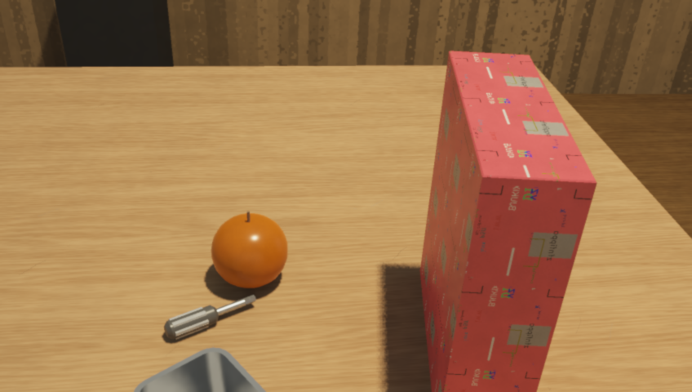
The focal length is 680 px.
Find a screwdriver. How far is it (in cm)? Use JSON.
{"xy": [200, 318], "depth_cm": 53.5}
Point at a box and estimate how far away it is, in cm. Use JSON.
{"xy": [499, 225], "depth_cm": 36.9}
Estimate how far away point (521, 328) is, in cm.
41.0
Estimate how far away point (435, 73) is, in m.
1.011
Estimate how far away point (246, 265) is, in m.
0.552
